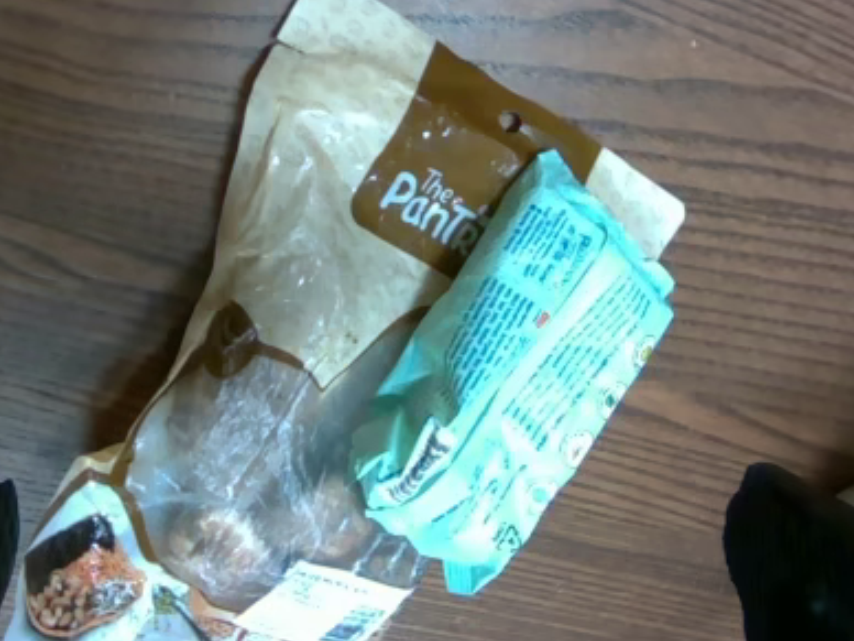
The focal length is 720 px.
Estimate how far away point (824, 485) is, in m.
0.301
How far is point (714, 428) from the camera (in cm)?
28.4
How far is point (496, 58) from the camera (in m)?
0.229
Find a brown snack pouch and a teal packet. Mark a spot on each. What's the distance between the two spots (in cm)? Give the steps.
Brown snack pouch: at (390, 139), depth ≈ 21.3 cm
Teal packet: at (527, 351), depth ≈ 21.5 cm
Gap across the image ≈ 7.5 cm
Depth gap = 21.5 − 21.3 = 0.2 cm
Distance = √(gap across the image² + depth gap²) = √(7.5² + 0.2²) = 7.5 cm
